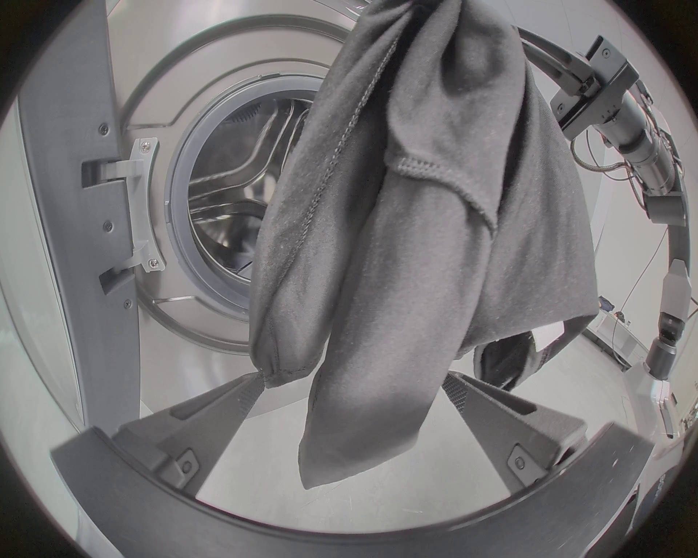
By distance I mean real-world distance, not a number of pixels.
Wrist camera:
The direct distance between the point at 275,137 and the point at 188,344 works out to 18 inches.
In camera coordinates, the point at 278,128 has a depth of 14 inches.
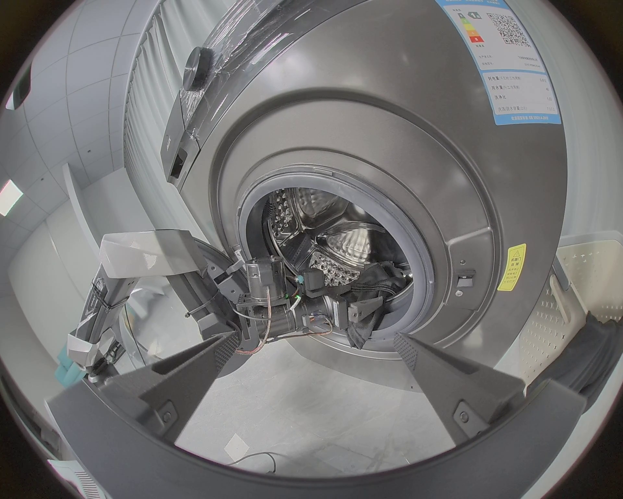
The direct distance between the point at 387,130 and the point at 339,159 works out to 2 inches.
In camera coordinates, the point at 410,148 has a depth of 4 inches.
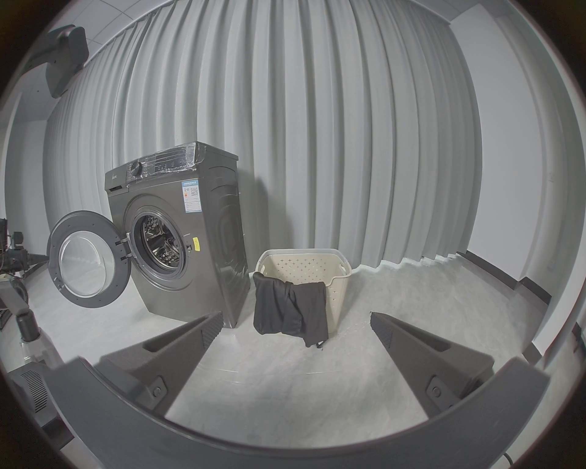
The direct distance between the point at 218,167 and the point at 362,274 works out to 47 inches.
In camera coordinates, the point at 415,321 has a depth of 27 inches.
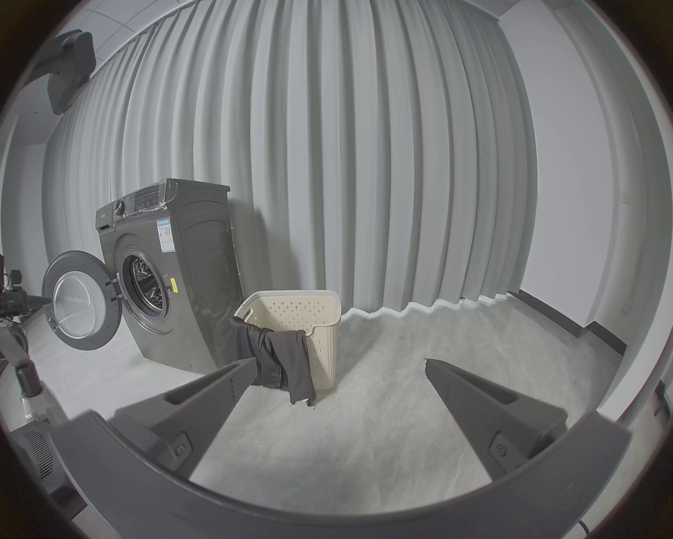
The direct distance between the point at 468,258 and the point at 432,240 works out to 13 inches.
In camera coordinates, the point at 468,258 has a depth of 43 inches.
